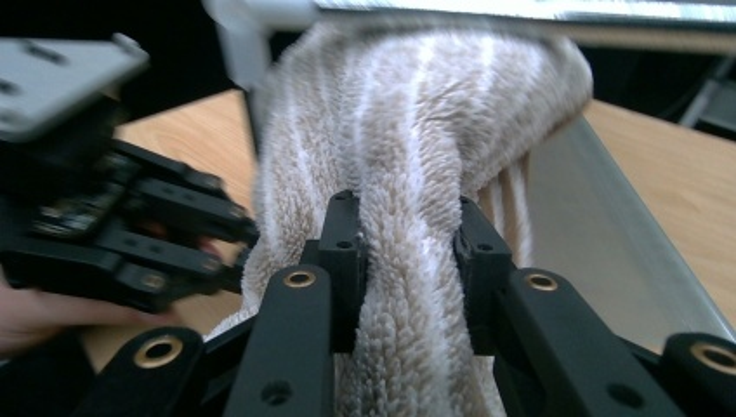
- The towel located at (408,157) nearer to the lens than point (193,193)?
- yes
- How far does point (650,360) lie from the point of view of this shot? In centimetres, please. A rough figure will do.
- 6 cm
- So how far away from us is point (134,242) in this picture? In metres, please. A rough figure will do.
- 0.16 m
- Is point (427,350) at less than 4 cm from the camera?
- no
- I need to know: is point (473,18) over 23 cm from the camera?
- no
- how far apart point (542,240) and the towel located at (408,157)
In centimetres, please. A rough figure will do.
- 25 cm
